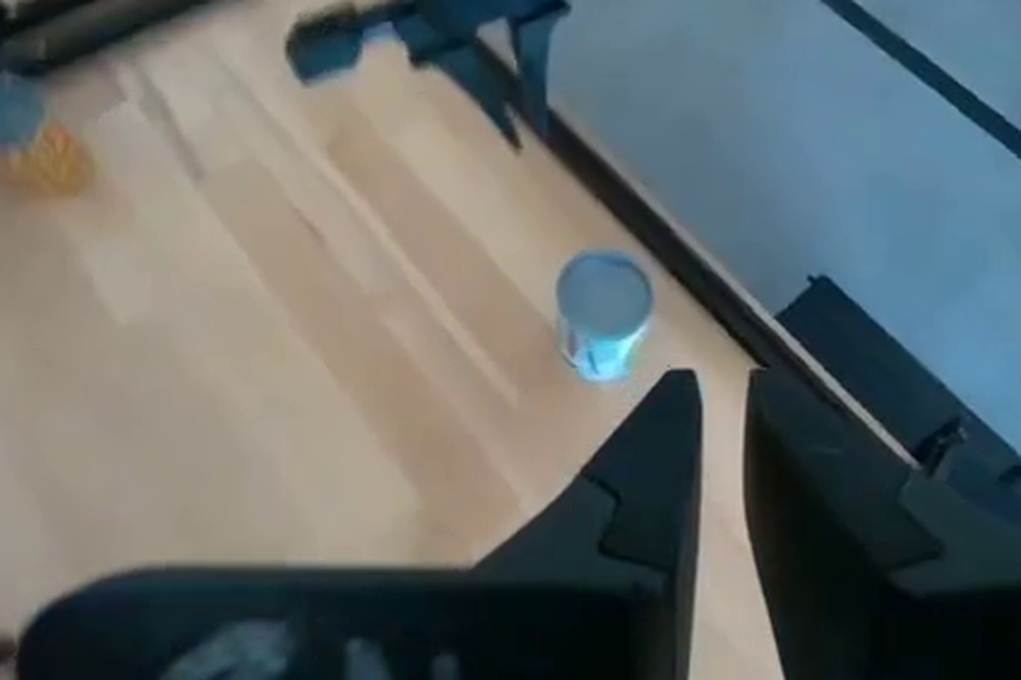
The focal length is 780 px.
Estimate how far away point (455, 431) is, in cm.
54.0
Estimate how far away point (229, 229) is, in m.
0.594
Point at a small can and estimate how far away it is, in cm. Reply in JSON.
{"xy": [601, 282], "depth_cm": 51.6}
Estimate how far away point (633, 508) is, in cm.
6.7
